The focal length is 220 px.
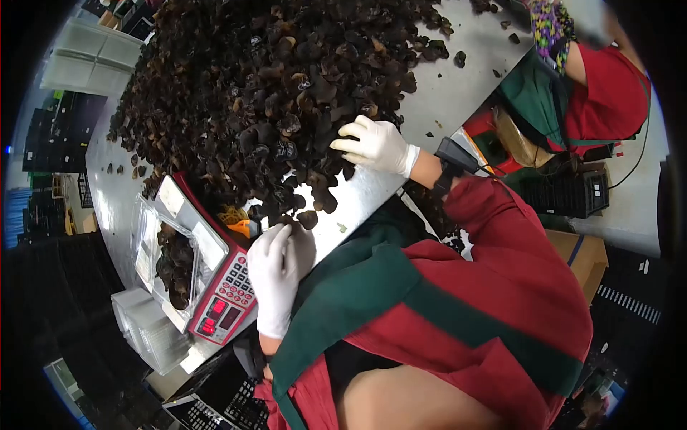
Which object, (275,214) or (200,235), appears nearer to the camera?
(200,235)

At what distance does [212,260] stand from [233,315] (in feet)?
0.507

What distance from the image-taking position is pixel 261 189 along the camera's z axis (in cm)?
39.2

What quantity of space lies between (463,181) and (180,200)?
0.497 meters

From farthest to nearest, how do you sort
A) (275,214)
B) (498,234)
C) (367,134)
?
1. (275,214)
2. (367,134)
3. (498,234)

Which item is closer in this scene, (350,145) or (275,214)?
(350,145)

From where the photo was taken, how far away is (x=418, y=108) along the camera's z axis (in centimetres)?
39.3

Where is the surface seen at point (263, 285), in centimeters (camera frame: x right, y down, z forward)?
(-11.2, 11.1, 29.8)

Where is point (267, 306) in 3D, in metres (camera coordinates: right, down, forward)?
(-0.111, 0.146, 0.299)

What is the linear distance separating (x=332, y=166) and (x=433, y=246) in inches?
8.68

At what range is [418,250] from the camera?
27.8cm

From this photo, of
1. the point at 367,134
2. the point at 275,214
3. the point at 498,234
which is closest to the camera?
the point at 498,234

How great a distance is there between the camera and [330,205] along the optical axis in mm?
412

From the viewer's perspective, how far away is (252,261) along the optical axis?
313 mm

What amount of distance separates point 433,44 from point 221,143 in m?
0.538

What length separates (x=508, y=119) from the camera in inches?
22.76

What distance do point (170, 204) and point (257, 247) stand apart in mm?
224

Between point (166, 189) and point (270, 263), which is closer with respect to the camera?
point (270, 263)

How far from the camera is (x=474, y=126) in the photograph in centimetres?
84.1

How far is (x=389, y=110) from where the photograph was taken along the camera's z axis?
0.378 metres

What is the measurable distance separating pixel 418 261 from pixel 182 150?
54.9cm

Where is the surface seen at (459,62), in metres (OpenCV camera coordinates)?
(0.277, -0.342, 0.367)

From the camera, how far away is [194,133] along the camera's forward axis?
0.425m
